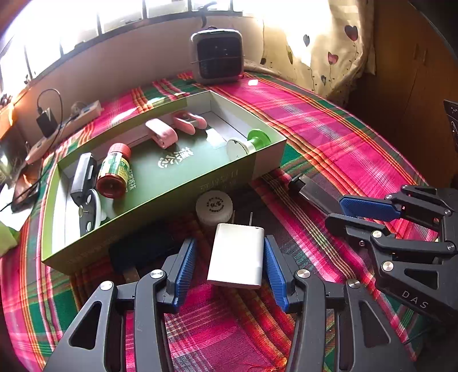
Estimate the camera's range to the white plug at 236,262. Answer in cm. 10.0
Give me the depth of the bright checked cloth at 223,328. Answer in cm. 8.9
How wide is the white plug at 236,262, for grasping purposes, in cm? 3.1
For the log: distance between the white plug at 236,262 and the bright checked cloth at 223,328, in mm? 47
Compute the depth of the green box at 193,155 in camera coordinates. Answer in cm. 18.4
